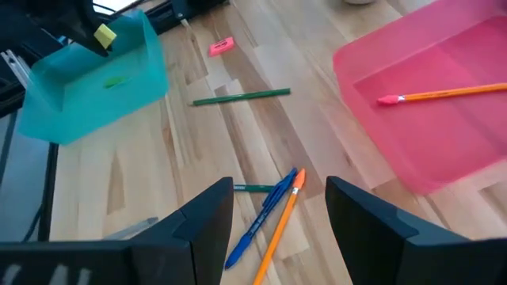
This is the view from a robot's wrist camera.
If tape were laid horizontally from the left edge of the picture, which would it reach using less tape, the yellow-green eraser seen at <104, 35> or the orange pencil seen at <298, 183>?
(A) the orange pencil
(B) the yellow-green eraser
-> (B) the yellow-green eraser
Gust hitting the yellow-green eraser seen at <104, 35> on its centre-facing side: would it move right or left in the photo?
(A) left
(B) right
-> (A) left
